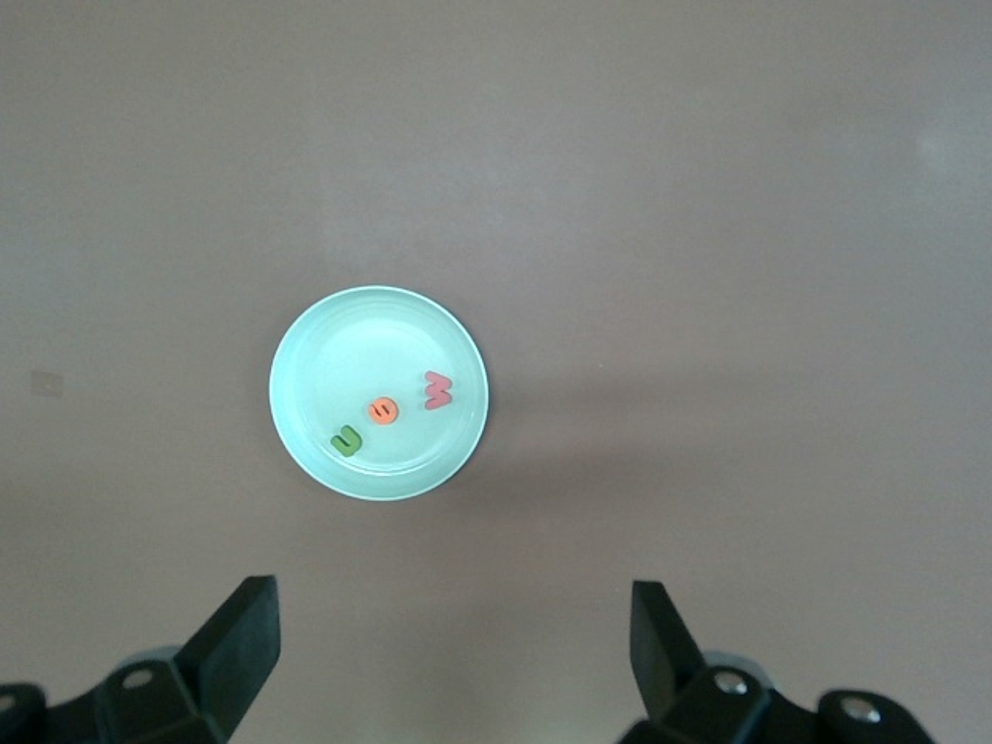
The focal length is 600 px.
how far away is the blue plate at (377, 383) from the camera in this shot
Use centimeters. Answer in JSON. -> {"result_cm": 56.3}
What side-to-side motion aligns the claw with the blue plate (centimeters)? Answer in JSON. Positive means right. -> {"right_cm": -10.0}
Relative to the claw's center line in the wrist camera, how far up or down is the blue plate (centimeters)? Answer in JSON. Positive means up. -> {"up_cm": 0.5}
